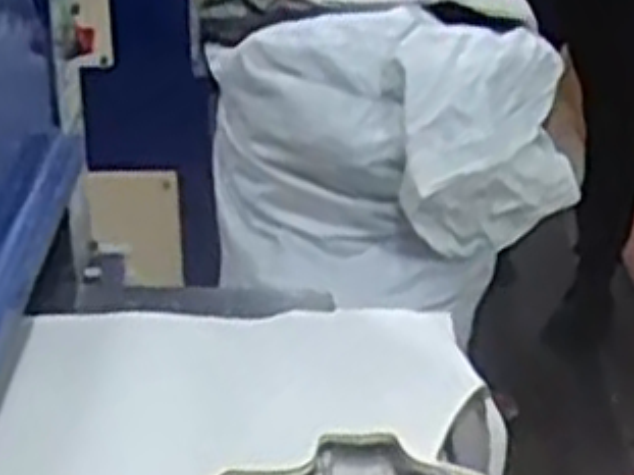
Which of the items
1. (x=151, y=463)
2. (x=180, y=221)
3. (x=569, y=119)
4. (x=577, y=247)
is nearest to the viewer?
(x=151, y=463)

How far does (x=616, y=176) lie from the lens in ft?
8.631

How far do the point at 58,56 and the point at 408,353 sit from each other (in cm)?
39.8

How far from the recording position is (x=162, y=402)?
1.022 metres

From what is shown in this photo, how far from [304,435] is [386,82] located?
63.2 cm

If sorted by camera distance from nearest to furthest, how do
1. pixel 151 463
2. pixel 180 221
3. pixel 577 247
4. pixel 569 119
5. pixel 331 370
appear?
pixel 151 463
pixel 331 370
pixel 180 221
pixel 569 119
pixel 577 247

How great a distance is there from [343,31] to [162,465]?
33.11 inches

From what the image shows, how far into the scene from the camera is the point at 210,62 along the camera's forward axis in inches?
69.56

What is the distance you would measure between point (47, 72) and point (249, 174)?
58.0cm

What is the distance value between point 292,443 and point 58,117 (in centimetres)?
34.6

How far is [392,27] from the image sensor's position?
165.8 centimetres

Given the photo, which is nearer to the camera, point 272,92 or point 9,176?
point 9,176

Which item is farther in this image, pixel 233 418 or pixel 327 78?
pixel 327 78

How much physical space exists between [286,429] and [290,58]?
700mm

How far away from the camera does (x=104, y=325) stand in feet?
3.524

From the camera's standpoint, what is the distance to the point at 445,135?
1.557 metres

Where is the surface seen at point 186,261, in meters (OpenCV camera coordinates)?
(-0.192, 0.036, 1.939)

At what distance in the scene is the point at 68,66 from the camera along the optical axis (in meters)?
1.168

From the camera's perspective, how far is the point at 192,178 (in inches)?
75.38

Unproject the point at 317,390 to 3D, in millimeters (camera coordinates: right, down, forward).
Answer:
(0, 128, 1100)

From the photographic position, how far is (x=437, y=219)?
1641 mm

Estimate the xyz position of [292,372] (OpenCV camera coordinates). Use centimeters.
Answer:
(-2.0, 11.2, 109.5)

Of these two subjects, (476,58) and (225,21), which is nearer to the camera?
(476,58)
